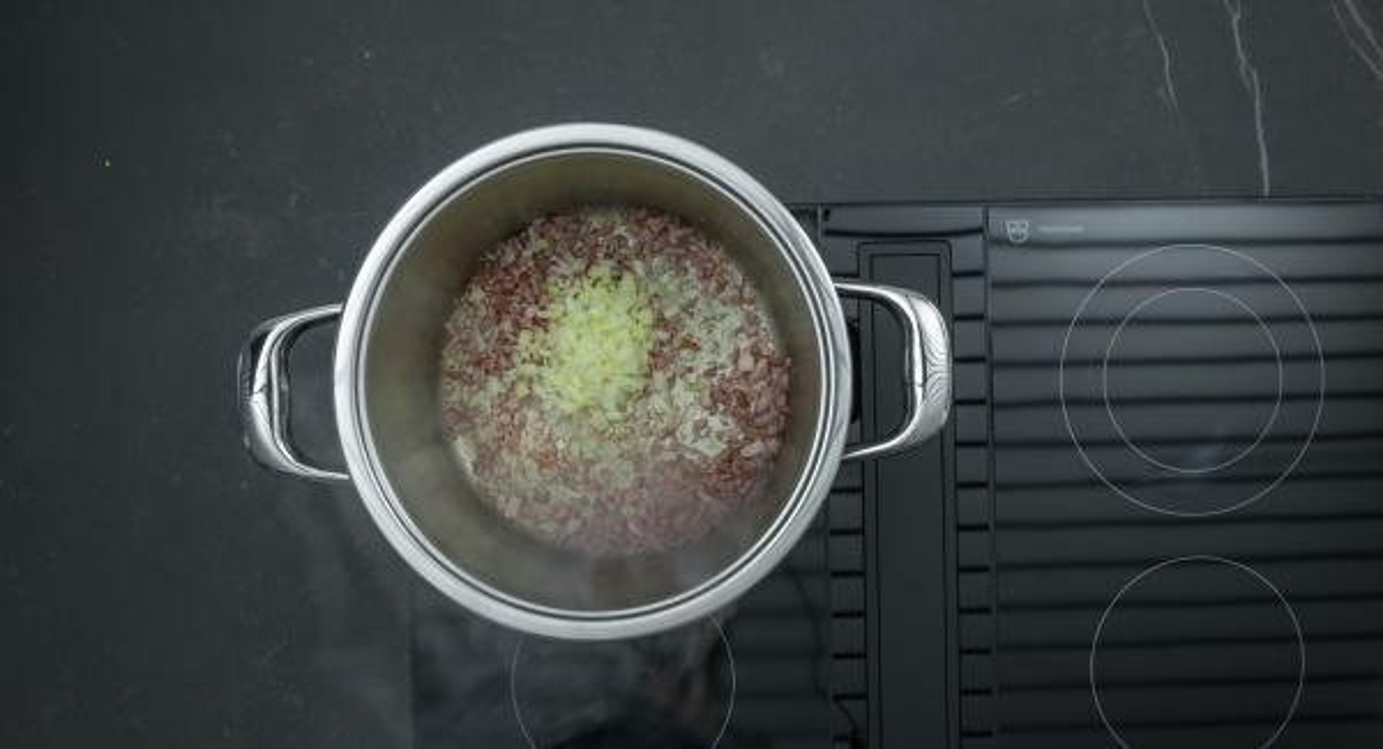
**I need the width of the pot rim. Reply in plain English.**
The pot rim: about 25.8 centimetres.

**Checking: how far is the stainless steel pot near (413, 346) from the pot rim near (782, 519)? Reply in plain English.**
That's roughly 23.1 centimetres.

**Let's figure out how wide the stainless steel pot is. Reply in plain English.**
I'd put it at 37.0 centimetres.

